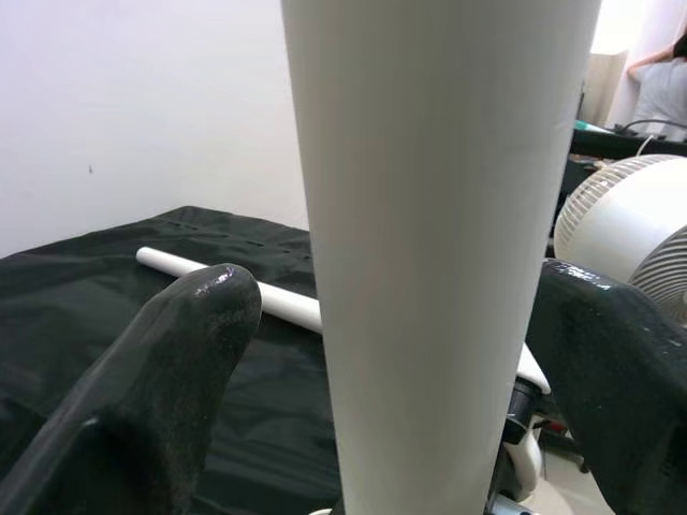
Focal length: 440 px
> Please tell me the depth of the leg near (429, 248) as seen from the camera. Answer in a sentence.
The image puts the leg near (429, 248) at a depth of 5.9 cm.
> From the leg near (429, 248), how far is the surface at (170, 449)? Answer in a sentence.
The segment joining the leg near (429, 248) and the surface at (170, 449) has a length of 4.5 cm.
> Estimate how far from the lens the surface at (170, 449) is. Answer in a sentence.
The estimated depth of the surface at (170, 449) from the camera is 6.1 cm.
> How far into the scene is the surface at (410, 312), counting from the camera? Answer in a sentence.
From the viewpoint of this photo, the surface at (410, 312) is 6.4 cm away.
